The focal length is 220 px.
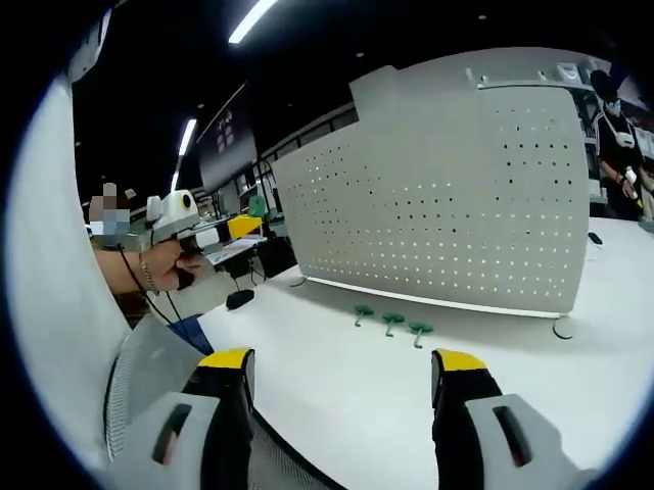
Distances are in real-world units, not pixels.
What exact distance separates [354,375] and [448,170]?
342 millimetres

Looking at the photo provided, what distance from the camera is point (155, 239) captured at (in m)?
0.24

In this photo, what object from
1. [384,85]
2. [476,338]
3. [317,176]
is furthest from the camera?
[384,85]

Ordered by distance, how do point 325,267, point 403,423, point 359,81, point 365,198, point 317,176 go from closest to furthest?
point 403,423 → point 365,198 → point 317,176 → point 325,267 → point 359,81

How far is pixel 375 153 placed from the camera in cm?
36.3

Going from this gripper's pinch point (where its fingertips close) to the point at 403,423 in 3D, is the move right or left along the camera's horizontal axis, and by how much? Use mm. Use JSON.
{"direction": "right", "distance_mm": 63}

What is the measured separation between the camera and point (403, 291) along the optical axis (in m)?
0.44

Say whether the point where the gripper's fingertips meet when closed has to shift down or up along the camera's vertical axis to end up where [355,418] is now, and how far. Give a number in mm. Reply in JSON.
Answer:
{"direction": "down", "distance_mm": 151}

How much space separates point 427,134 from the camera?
0.939 feet

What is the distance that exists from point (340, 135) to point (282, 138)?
4.68 meters

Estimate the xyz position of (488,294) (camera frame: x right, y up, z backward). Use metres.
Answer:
(0.263, -0.076, -0.309)

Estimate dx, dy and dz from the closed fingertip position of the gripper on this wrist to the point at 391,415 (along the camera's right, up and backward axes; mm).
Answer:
(52, -143, -72)

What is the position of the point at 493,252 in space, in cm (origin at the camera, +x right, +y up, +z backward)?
(24.7, -0.2, -28.4)

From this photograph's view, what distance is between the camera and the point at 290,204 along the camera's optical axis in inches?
23.19

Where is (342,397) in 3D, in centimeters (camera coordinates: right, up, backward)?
(0.5, -19.8, -24.4)

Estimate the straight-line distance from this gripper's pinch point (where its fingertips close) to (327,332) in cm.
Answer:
29.0

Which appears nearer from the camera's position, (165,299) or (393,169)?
(393,169)

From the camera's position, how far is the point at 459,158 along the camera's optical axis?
10.64 inches

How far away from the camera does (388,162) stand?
1.160 feet

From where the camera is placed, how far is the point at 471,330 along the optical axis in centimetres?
29.5

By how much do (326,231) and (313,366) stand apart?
0.32 m

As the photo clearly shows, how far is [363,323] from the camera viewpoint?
0.40m

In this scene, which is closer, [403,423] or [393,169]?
[403,423]

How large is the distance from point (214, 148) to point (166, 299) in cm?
307.6

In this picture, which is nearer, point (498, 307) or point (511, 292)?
point (511, 292)

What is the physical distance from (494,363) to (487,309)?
12.7cm

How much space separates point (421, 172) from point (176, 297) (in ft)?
13.34
